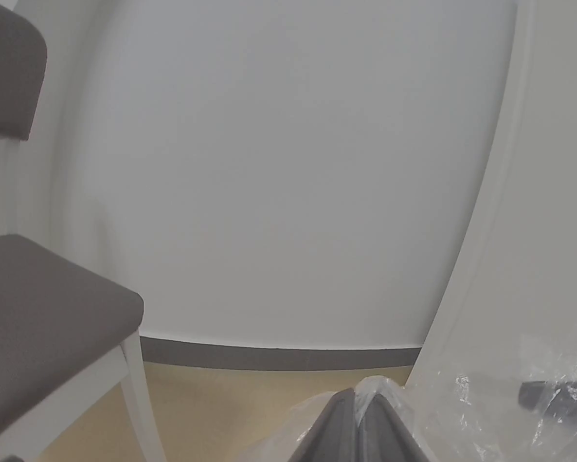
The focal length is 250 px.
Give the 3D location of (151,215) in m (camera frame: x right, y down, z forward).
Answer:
(-0.345, -0.044, 0.621)

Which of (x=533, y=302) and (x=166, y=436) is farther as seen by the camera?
(x=166, y=436)

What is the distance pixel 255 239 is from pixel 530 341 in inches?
26.12

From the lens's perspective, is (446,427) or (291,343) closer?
(446,427)

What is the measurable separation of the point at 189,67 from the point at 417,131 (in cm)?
62.5

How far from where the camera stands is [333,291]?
2.393 feet

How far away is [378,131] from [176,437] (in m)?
0.93

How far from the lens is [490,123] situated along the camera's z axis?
66.4 centimetres

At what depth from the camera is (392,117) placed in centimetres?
63.8

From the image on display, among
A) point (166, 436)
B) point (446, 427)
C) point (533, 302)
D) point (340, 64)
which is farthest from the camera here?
point (340, 64)

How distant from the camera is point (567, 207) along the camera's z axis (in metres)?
0.27

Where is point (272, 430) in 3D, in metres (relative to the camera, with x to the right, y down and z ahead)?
(-0.070, 0.497, 0.530)

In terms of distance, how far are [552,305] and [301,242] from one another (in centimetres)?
59.6

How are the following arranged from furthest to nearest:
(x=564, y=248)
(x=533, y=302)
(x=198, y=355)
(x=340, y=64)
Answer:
(x=198, y=355), (x=340, y=64), (x=533, y=302), (x=564, y=248)

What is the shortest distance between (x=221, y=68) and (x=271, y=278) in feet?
1.80

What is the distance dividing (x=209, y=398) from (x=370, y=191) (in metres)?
0.73

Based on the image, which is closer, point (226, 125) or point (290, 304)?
point (226, 125)

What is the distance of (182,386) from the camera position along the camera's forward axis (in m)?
0.63

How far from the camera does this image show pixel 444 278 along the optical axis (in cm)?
77.7

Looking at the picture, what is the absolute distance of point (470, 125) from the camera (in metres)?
0.66

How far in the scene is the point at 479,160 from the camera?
0.69 meters

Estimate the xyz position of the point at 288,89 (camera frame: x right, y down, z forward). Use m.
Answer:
(-0.014, -0.350, 0.600)

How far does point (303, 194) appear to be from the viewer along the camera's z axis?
2.161ft
